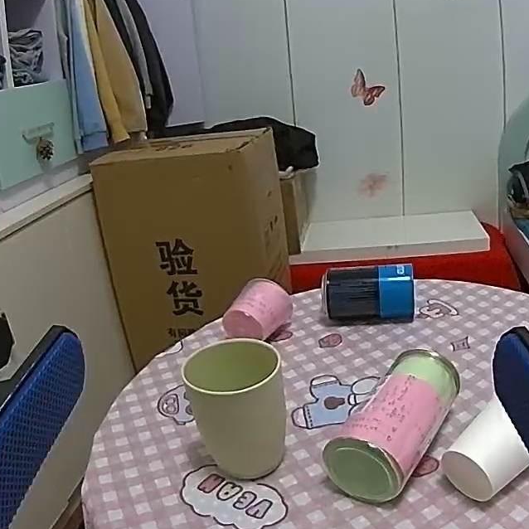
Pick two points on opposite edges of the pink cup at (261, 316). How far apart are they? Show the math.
Physical span ≈ 6.0 cm
Opposite edges: (236, 298), (278, 328)
Span in the image = √((278 - 236)² + (328 - 298)²) = 52 px
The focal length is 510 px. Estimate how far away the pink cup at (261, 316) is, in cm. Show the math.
Distance = focal length · physical span / span in the image = 510 · 6.0 / 52 = 58.8 cm
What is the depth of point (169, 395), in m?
0.503
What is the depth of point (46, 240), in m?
1.110
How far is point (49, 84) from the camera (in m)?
1.281
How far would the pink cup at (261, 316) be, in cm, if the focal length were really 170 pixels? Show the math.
Distance = focal length · physical span / span in the image = 170 · 6.0 / 52 = 19.6 cm
